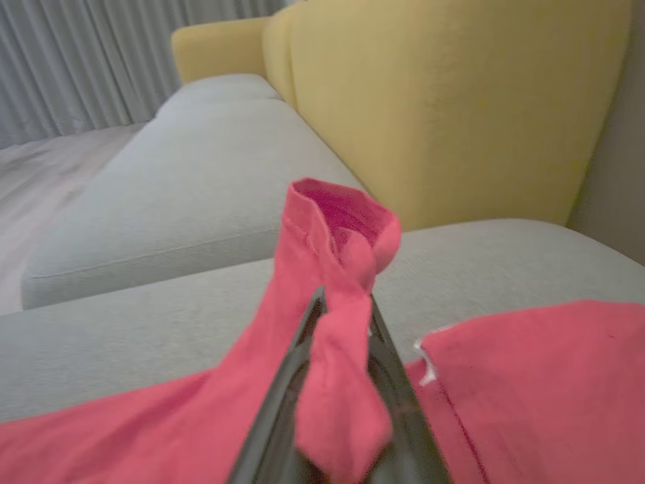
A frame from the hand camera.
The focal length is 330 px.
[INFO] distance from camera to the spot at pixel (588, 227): 518 millimetres.
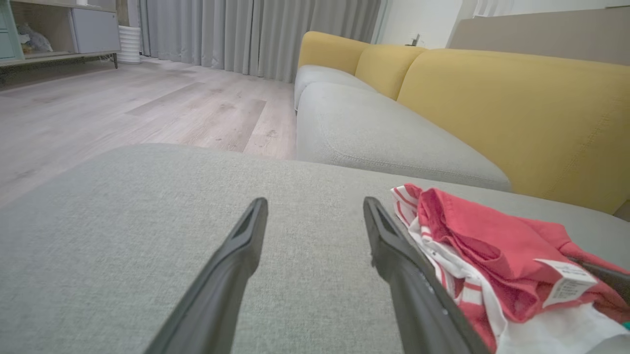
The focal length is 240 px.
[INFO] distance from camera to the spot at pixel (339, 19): 3090 millimetres.
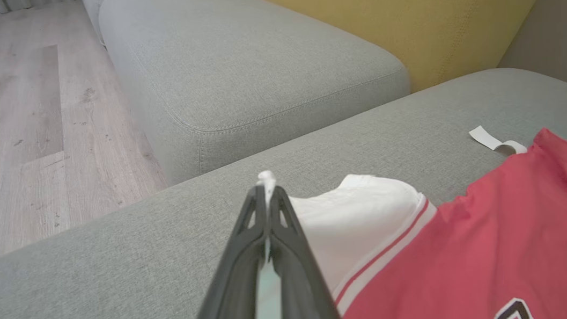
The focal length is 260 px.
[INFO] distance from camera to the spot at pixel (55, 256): 206 millimetres.
